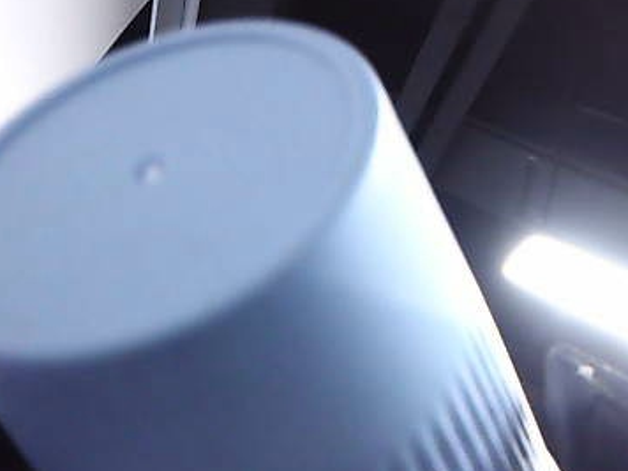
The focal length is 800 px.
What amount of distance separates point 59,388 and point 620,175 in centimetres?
310.1

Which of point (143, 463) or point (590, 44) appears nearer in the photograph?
point (143, 463)

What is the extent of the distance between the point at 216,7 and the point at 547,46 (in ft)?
3.74

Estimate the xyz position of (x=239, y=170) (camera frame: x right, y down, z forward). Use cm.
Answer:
(-0.9, -0.7, 9.1)

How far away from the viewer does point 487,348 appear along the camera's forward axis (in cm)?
10.7

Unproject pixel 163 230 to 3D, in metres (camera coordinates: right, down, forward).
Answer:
(-0.017, -0.001, 0.088)

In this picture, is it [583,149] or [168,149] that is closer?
[168,149]

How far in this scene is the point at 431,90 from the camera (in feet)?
9.03

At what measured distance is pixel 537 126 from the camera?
2.94m

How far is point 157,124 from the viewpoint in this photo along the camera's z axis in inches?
3.96

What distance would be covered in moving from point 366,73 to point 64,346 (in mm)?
48

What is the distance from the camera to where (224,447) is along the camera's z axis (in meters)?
0.09

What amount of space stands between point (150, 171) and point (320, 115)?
0.070 feet

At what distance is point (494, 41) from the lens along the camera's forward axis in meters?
2.52

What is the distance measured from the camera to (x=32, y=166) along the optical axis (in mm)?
101

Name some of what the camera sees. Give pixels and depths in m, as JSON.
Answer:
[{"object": "light blue ribbed cup", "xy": [260, 374], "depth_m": 0.084}]

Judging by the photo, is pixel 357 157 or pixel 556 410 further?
pixel 556 410

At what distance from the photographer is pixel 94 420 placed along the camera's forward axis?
0.281ft
